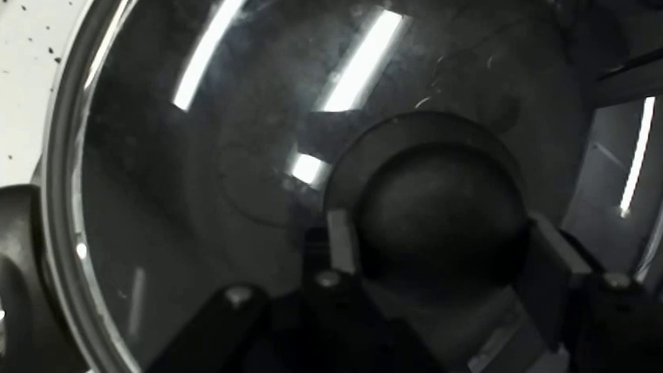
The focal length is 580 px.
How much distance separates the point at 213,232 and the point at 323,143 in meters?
0.052

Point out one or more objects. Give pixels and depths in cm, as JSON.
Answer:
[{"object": "dark knob", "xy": [443, 206], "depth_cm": 16.1}]

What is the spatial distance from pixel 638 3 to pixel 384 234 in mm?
127

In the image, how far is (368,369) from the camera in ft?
0.307

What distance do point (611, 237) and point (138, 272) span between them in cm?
17.1

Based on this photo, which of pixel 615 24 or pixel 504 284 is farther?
pixel 615 24

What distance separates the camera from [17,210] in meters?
0.226

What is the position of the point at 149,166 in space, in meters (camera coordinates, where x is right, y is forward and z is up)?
(-0.065, 0.209, 0.007)

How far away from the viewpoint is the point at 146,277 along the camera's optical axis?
0.211 metres

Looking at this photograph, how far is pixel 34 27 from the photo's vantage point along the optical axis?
329 millimetres

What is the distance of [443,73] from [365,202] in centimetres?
6.7

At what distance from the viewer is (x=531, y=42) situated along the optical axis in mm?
208

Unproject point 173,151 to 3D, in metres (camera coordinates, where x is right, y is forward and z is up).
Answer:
(-0.057, 0.210, 0.013)

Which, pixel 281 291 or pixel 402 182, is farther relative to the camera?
pixel 281 291

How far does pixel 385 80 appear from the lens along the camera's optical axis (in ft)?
0.679

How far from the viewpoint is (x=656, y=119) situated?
20.9cm

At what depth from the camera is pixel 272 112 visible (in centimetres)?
20.8
